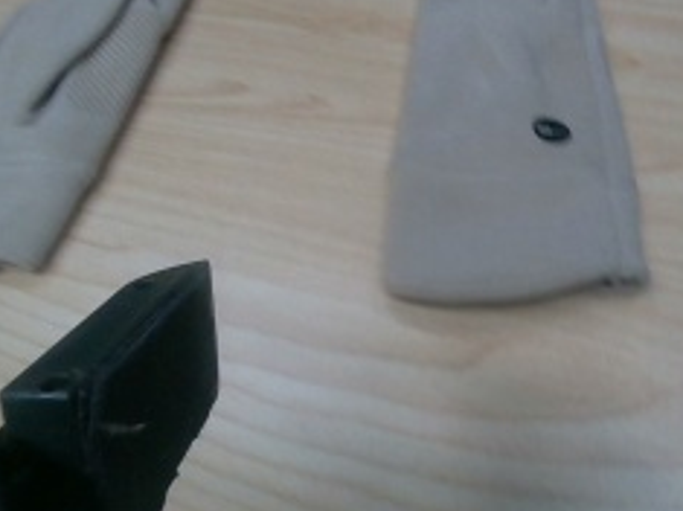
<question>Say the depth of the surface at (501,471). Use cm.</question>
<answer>approximately 16.8cm</answer>
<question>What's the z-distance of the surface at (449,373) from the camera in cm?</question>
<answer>approximately 18.9cm</answer>
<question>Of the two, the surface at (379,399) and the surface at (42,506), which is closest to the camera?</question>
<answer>the surface at (42,506)</answer>
